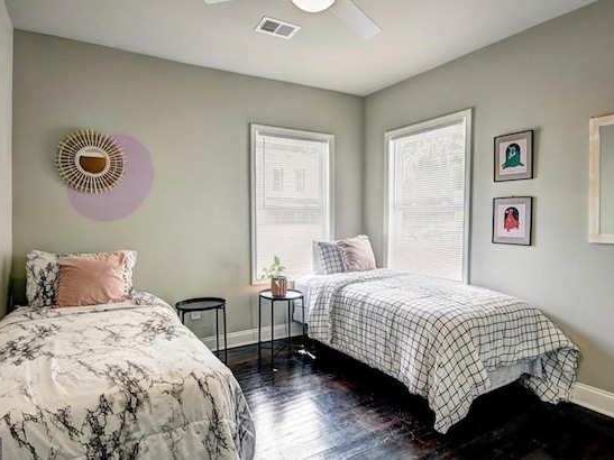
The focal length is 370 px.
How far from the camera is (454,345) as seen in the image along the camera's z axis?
91.1 inches

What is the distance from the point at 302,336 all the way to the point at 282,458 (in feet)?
6.91

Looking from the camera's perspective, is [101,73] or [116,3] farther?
[101,73]

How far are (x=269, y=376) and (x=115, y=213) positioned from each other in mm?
1912

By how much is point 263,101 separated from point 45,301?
8.77 ft

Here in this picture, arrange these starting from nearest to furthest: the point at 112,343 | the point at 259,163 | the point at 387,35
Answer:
the point at 112,343 < the point at 387,35 < the point at 259,163

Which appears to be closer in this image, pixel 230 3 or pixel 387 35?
pixel 230 3

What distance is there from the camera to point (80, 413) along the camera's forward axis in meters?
1.31

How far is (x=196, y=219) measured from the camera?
3542 millimetres

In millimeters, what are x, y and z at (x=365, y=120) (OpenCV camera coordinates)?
(712, -1345, 4605)

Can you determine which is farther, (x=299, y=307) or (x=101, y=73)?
(x=299, y=307)

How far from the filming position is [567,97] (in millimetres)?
2759

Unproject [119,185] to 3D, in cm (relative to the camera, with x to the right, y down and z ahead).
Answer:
(-162, -38, 316)

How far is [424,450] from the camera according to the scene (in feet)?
6.96

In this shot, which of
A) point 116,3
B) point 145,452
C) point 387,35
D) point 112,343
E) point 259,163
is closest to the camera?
point 145,452

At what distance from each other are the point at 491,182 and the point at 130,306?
3.06 meters

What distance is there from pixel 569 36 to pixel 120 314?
366 cm

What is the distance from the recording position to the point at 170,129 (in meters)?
3.40

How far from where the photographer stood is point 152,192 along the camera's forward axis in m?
3.31

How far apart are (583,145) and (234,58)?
2866 millimetres

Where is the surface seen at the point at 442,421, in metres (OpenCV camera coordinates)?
(0.81, 1.14, 2.25)

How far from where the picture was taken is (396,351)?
8.67ft

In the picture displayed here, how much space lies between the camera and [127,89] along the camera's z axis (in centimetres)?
320
